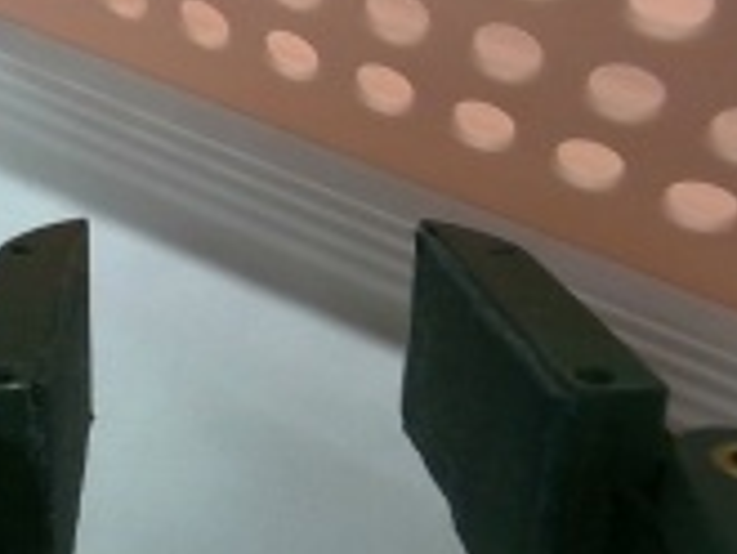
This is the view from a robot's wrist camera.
The estimated depth of point column 198, row 225 from the camera is 15.6 cm.
Given point column 685, row 122 and point column 127, row 243, the farther one from the lens is point column 127, row 243.
Point column 207, row 292 lies at roughly 15.0 cm from the camera.
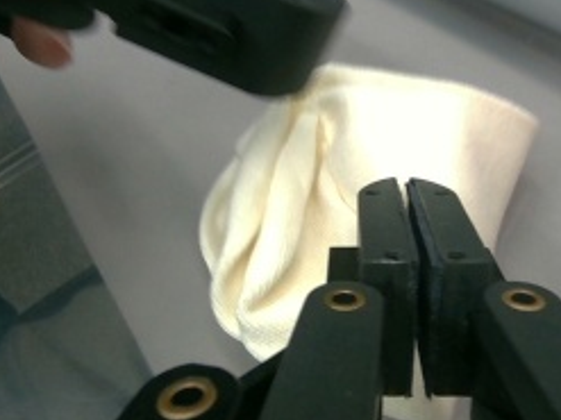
The estimated depth of the folds @ column 332, row 144 from the camera is 11.1 cm.
Given point column 444, row 51 and point column 130, row 346, the farther one from the lens is point column 444, row 51.
Point column 173, row 353 lies at roughly 14.8 cm from the camera.
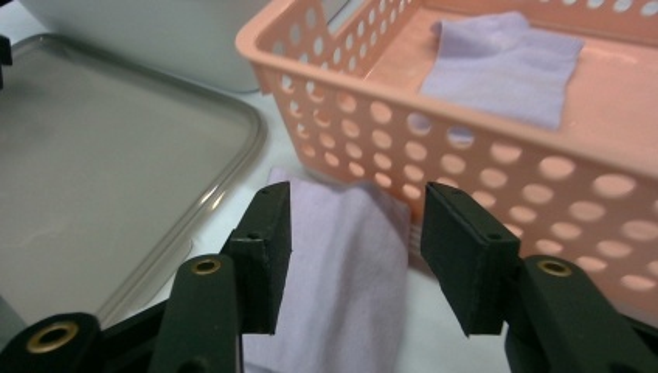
The estimated depth of point column 334, row 149 from the camera is 16.8 cm.
Given the basket @ column 503, row 179 and point column 196, row 64, the farther one from the lens is point column 196, row 64.
Point column 200, row 48 lies at roughly 22.2 cm from the camera.
